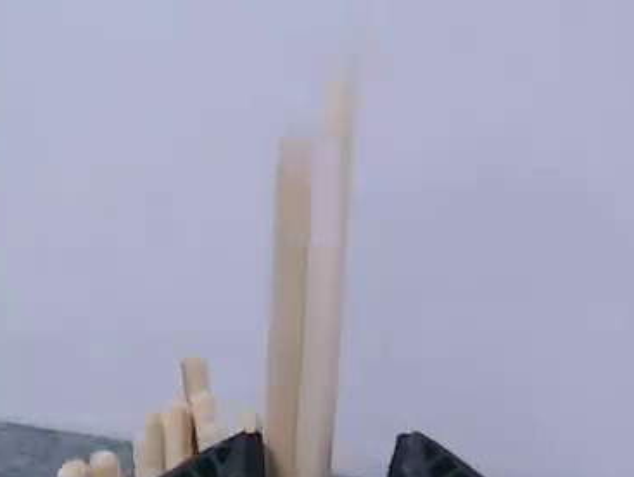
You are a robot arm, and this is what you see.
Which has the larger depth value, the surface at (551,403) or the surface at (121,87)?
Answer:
surface at (551,403)
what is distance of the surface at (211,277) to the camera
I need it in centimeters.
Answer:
40.7
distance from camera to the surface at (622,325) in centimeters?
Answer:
41.3
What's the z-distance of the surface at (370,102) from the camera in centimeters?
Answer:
37.1
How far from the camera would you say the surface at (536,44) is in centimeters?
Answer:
36.0
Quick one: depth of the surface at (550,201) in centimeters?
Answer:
38.8
